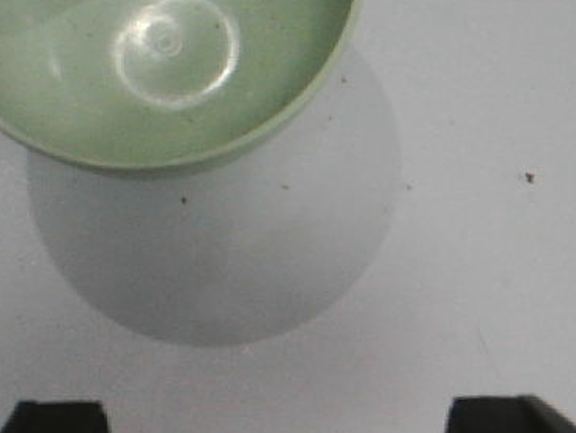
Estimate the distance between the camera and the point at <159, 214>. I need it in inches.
11.1 in
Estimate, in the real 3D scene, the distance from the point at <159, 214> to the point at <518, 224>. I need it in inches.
5.1 in
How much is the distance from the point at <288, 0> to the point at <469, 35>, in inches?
2.8 in
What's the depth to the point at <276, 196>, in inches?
11.2 in
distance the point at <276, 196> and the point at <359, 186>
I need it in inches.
1.2 in
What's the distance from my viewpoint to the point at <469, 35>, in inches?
12.0 in
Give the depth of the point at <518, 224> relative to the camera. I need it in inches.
11.2 in
